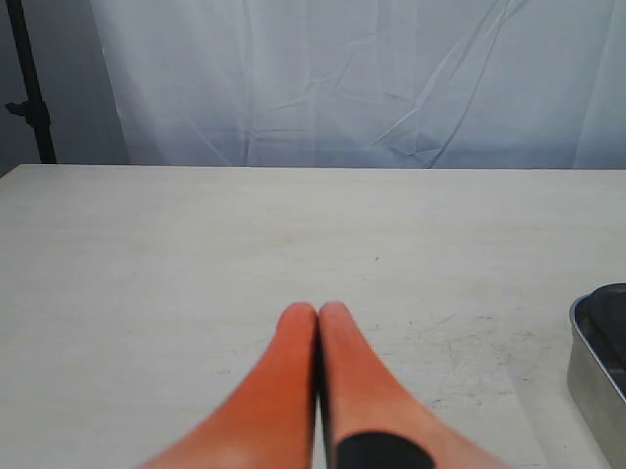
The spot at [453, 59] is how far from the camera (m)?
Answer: Estimated at 0.681 m.
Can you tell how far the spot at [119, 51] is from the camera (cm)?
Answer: 69.1 cm from the camera.
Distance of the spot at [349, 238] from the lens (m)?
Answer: Roughly 0.527 m from the viewpoint.
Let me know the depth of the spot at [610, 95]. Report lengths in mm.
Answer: It's 701 mm away.
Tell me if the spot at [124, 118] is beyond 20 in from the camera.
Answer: Yes
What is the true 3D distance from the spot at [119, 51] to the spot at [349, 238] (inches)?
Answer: Roughly 17.3 in in a straight line.
